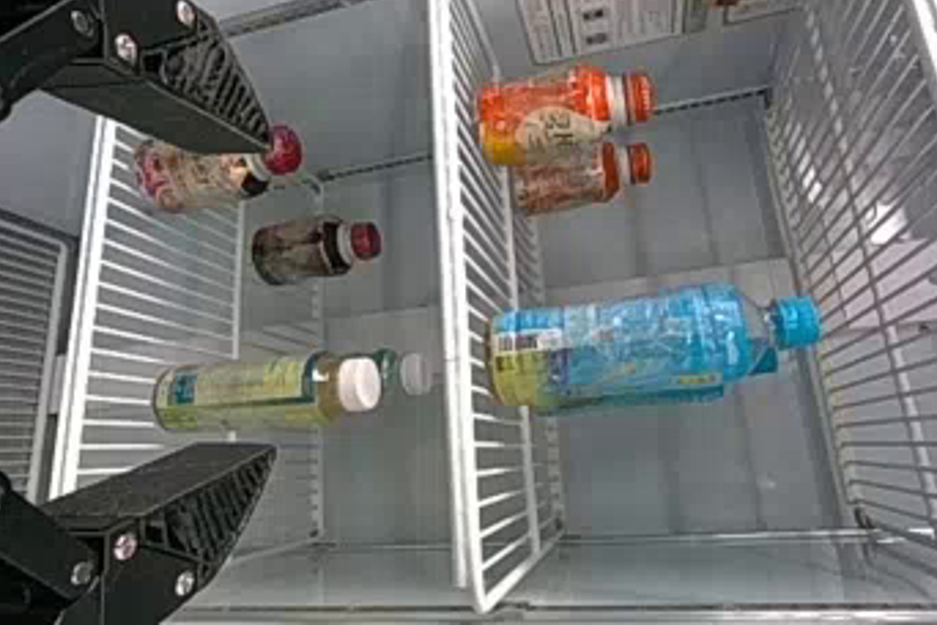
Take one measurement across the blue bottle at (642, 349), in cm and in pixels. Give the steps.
Real size ≈ 20.4 cm
Edges: (492, 366), (819, 330)
Size in pixels = √((819 - 492)² + (366 - 330)²) = 329 px
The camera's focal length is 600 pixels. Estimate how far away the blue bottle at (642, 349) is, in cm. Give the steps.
Distance = focal length × real size / size in pixels = 600 × 20.4 / 329 = 37.2 cm
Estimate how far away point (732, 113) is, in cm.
68.4
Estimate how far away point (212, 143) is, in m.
0.171
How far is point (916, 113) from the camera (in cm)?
37.6
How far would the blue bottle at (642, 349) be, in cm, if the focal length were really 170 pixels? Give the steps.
Distance = focal length × real size / size in pixels = 170 × 20.4 / 329 = 10.5 cm
